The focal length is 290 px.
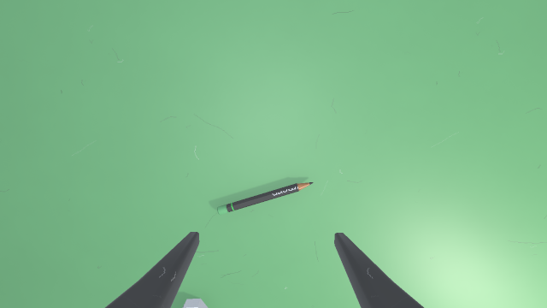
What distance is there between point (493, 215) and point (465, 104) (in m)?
0.120

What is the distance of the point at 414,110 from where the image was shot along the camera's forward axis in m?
0.277

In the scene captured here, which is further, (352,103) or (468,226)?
(468,226)

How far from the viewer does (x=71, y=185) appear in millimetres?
286

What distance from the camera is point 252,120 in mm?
276

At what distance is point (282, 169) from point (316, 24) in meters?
0.137

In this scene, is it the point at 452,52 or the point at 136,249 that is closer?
the point at 452,52

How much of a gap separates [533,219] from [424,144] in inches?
5.71

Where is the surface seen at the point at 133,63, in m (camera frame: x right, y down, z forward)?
(-0.128, -0.082, 0.265)

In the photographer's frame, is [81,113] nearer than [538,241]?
Yes

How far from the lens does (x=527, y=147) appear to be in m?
0.285

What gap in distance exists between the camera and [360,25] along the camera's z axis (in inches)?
10.28

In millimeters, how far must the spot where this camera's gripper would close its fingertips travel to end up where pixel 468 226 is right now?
252

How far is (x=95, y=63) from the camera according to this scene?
26.4 centimetres

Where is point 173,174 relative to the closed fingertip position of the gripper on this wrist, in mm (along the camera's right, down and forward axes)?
(-94, -24, 130)

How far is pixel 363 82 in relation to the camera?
271 millimetres

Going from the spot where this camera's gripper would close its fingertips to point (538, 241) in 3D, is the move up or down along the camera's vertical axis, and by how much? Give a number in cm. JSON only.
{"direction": "down", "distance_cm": 4.6}

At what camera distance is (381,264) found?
30.7 centimetres

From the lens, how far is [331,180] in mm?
289

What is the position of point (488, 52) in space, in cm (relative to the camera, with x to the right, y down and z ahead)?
(19.7, -9.2, 26.7)

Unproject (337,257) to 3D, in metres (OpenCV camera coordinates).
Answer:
(0.067, 0.109, 0.305)

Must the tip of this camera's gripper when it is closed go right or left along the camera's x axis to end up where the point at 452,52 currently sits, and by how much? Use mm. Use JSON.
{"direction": "right", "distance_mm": 168}

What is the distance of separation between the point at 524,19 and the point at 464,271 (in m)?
0.253

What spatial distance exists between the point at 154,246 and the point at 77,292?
10.1cm

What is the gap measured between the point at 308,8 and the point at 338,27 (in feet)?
0.101
